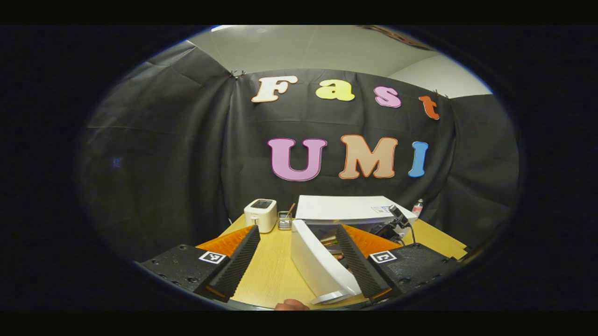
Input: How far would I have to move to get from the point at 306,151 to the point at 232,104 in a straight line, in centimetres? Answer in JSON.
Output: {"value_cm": 56.4}
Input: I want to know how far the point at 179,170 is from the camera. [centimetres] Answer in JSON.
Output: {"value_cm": 53.1}
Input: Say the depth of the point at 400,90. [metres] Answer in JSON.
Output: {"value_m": 0.676}
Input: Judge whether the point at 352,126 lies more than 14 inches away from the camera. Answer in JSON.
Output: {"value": true}
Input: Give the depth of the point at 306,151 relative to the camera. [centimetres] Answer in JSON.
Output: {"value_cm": 79.6}
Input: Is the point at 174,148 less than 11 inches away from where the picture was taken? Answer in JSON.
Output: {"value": false}
